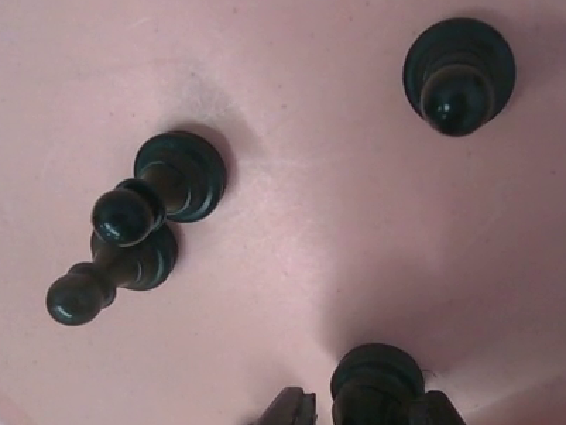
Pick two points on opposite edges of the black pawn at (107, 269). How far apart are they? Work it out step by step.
Physical span ≈ 2.3 cm
Edge pixels: (46, 301), (173, 235)
Apparent span = √((173 - 46)² + (301 - 235)²) = 143 px
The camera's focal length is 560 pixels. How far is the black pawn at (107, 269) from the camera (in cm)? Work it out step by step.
Distance = focal length × physical span / apparent span = 560 × 2.3 / 143 = 9.0 cm
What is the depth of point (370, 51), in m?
0.08
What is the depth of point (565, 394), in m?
0.10
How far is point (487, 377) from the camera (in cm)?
10.1
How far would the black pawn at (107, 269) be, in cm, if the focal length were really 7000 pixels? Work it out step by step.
Distance = focal length × physical span / apparent span = 7000 × 2.3 / 143 = 112.6 cm
